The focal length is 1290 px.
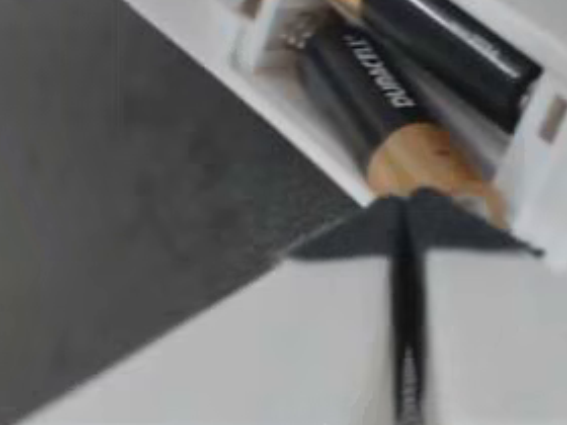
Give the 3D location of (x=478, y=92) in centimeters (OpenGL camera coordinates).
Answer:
(2.7, 1.7, -18.0)

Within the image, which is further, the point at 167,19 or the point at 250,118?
the point at 250,118

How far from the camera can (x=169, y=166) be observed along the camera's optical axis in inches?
10.76

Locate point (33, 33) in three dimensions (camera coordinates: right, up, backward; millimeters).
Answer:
(-58, 42, -307)

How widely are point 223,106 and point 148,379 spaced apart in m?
0.183

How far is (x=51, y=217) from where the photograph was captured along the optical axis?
309mm

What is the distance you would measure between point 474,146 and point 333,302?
100 mm

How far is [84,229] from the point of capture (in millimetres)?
299

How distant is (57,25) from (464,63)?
142mm

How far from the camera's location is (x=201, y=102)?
0.863 feet

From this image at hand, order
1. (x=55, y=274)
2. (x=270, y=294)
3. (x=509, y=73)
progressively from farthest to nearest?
(x=55, y=274)
(x=509, y=73)
(x=270, y=294)

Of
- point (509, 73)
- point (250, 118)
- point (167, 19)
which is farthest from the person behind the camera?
point (250, 118)

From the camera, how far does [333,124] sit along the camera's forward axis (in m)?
0.202

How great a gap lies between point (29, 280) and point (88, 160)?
41 mm

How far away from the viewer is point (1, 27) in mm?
317

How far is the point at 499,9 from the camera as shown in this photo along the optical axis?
0.172 metres

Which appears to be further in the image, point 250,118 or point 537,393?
point 250,118

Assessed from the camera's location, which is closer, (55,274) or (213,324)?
(213,324)

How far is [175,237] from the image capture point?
274 millimetres

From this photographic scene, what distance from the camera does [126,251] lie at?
0.943 ft

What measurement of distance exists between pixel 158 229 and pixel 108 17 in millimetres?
48

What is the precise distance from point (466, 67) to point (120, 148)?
0.121 m

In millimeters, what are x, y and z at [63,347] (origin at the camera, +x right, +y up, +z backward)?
(-52, -32, -310)
